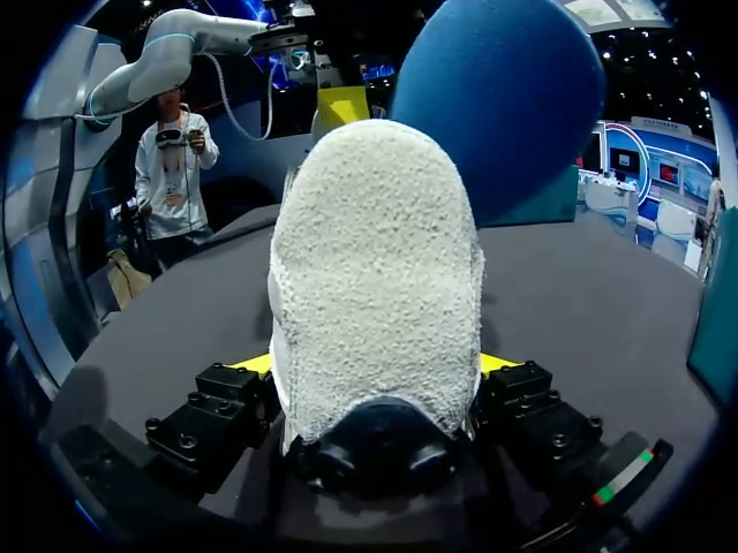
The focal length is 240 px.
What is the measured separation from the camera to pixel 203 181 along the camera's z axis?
6.989 feet

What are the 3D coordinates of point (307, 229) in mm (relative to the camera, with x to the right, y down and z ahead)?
(-18, -10, 64)

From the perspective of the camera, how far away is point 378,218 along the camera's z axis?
63 millimetres

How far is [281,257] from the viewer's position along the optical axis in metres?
0.067

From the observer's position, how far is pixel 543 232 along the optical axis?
1.256ft

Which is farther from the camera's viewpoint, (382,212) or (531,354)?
(531,354)

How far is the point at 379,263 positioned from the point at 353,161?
0.094 ft

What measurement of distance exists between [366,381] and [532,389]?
5.8 cm

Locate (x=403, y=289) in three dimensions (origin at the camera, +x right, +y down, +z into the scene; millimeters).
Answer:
(7, 6, 62)

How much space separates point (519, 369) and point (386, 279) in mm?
65

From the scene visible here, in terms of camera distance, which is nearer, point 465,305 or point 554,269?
point 465,305

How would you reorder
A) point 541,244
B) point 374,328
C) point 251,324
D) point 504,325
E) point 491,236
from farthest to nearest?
1. point 491,236
2. point 541,244
3. point 251,324
4. point 504,325
5. point 374,328

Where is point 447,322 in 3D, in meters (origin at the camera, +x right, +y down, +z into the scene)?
(0.020, 0.015, 0.063)

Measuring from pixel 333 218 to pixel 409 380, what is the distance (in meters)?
0.048

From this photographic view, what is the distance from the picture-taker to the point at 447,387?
6.1cm

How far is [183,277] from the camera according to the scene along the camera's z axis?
30.8 cm

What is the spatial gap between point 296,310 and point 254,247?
40.7cm

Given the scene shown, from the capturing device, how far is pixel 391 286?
6.2cm

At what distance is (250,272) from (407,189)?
0.992ft

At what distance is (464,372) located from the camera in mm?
63

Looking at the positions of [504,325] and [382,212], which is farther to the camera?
[504,325]

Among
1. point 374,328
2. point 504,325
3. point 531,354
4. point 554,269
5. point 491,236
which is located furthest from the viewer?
point 491,236

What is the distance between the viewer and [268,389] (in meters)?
0.078
